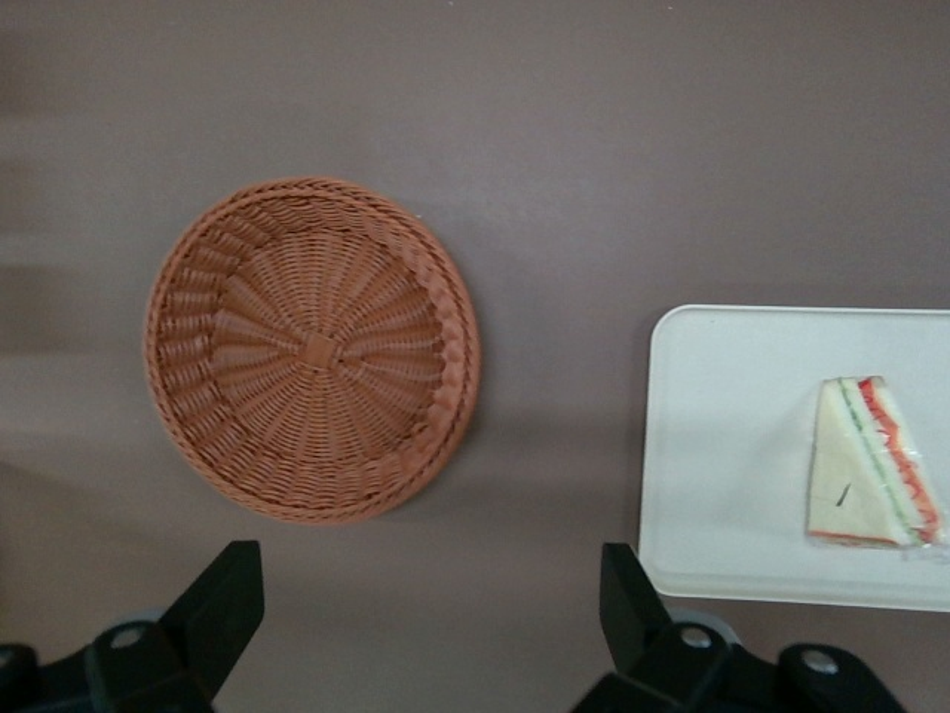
The spot occupied by the tray seen at (736, 372) is where the wicker basket seen at (312, 337) needs to end up; what move in the camera's left/right, up/down and forward/back directions gets it there? Give it in metres. Positive means right and down and forward.
[+0.376, +0.031, -0.015]
With fingers that open to 0.5 m, is the wicker basket seen at (312, 337) narrow enough for the gripper to close around it? (yes/no)
yes
